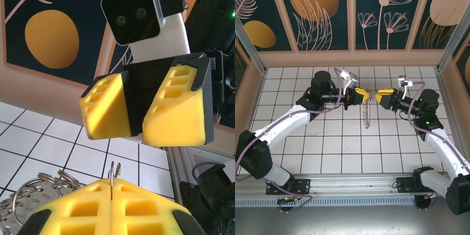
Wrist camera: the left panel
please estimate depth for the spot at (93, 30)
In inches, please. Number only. 23
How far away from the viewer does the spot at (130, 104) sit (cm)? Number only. 17
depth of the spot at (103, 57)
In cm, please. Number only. 62
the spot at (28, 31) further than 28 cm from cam Yes.
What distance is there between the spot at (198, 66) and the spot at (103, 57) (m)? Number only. 0.53
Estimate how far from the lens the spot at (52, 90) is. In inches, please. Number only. 27
